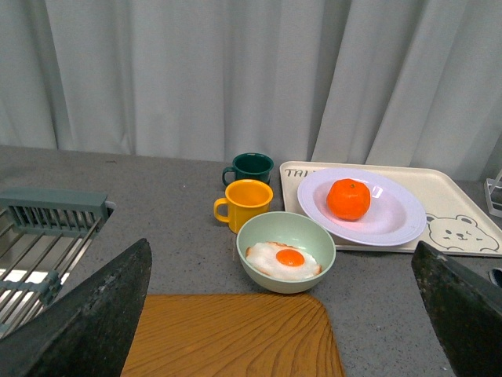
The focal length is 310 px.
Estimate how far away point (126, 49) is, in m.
0.609
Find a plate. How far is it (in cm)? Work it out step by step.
Position in the image: (394, 220)
Edge pixels: (298, 187), (424, 226)
Size in the image = sqrt((424 - 298)^2 + (226 - 187)^2) = 132 px
Real size: about 22.3 cm
Depth = focal length * real size / size in the image = 310 * 22.3 / 132 = 52.4 cm
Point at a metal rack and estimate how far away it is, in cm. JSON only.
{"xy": [49, 227], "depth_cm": 60.1}
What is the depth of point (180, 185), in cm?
63.7
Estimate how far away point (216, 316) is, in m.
0.371
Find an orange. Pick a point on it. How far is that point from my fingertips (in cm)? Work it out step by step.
Where the fingertips would meet: pixel (282, 250), depth: about 10.2 cm
Orange: pixel (349, 196), depth: about 52.8 cm
Ahead = object depth - fingertip depth = 52.8 - 10.2 = 42.6 cm
Right of the fingertips: about 15.6 cm
Down from the fingertips: about -1.2 cm
Distance = sqrt(ahead^2 + right^2 + down^2) = sqrt(42.6^2 + 15.6^2 + (-1.2)^2) = 45.4 cm
